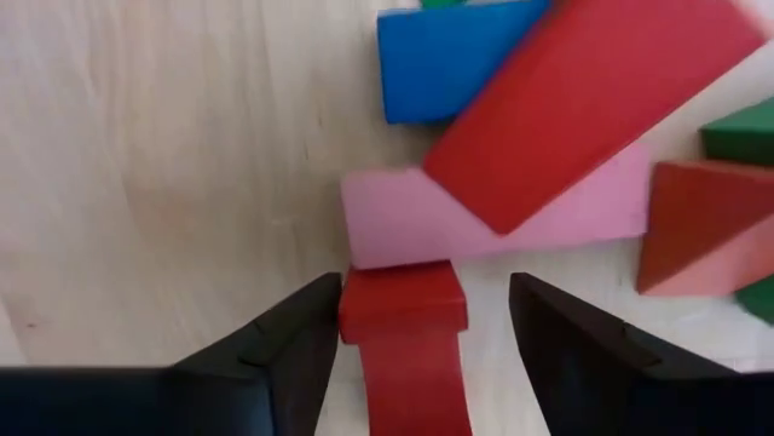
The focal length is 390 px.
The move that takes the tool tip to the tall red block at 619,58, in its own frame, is 3.3cm to the right, 5.9cm up and 1.8cm back.
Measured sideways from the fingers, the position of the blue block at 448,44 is 0.3cm to the right.
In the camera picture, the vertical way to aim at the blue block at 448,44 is up.
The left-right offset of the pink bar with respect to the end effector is 0.5cm to the left.
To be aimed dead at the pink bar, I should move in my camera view up.
